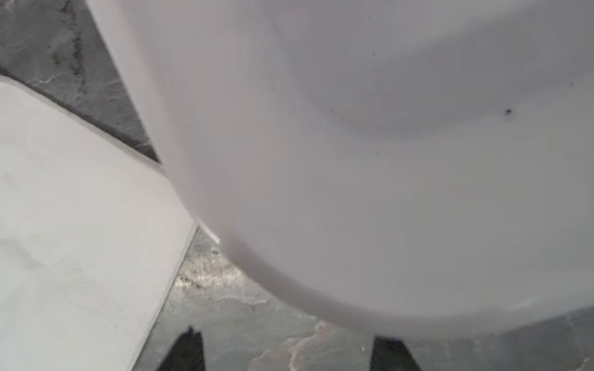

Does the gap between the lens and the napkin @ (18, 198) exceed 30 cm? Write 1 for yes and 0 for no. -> 0
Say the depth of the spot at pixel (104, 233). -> 16.7 cm.
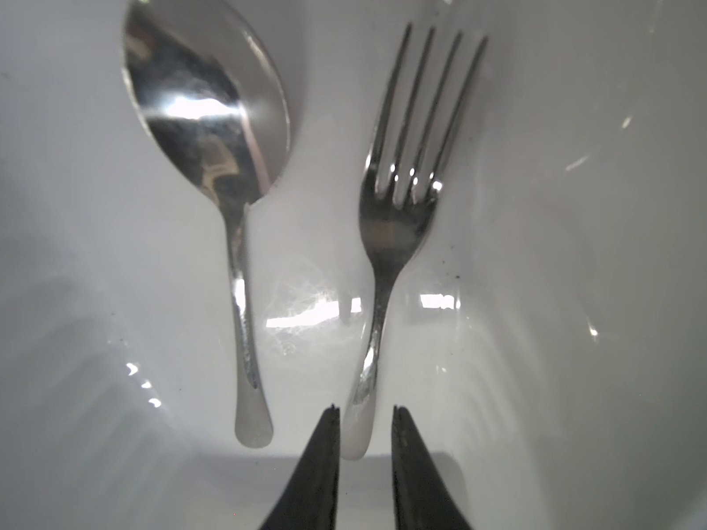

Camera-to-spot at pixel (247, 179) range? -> 8.5 cm.
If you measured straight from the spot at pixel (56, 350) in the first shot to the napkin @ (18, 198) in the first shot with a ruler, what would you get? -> 5.7 cm.
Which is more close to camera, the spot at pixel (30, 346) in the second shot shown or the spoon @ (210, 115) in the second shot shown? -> The spoon @ (210, 115) in the second shot shown.
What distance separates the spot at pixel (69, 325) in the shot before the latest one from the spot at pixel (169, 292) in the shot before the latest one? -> 4.2 cm.
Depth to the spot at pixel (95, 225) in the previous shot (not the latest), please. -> 16.6 cm.
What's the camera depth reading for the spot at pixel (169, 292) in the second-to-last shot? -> 17.3 cm.
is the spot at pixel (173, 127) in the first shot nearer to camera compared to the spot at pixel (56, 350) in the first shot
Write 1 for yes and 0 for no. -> 1
